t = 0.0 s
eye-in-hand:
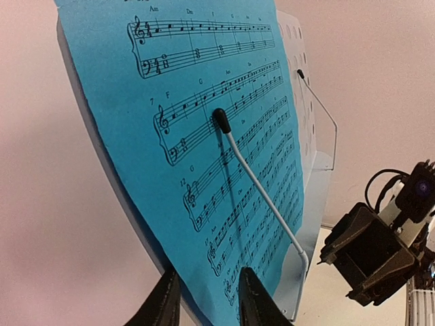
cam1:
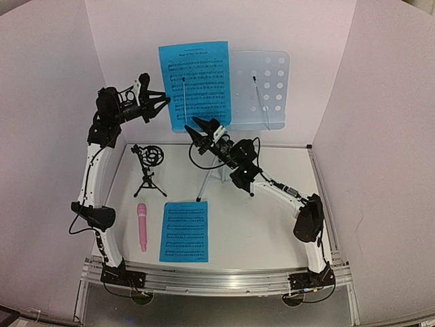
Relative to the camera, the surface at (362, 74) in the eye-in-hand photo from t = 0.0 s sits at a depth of 57.4 cm.
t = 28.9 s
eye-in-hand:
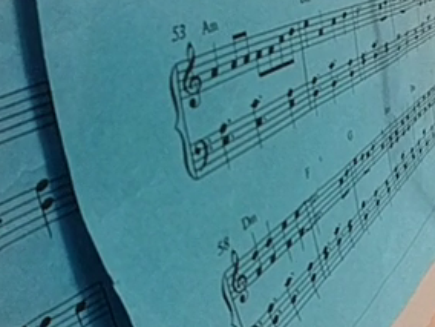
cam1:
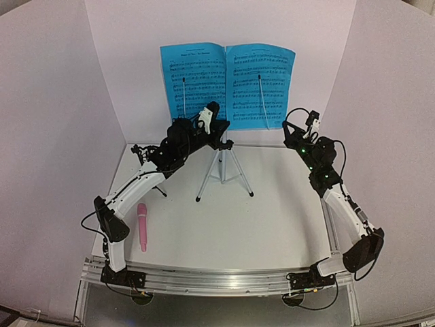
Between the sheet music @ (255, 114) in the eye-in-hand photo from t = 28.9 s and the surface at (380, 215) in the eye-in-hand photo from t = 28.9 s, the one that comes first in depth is the sheet music @ (255, 114) in the eye-in-hand photo from t = 28.9 s.
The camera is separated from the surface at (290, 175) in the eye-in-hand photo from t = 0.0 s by 23.1 cm.
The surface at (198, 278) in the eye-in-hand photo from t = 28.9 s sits 9.4 cm from the camera.
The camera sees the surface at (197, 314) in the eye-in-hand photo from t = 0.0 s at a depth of 10.8 cm.
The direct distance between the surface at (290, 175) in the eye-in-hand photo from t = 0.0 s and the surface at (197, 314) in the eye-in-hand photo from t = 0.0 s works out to 16.7 cm.
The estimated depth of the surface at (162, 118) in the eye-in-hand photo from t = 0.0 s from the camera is 9.2 cm.
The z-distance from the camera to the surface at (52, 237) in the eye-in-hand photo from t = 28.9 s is 7.4 cm.
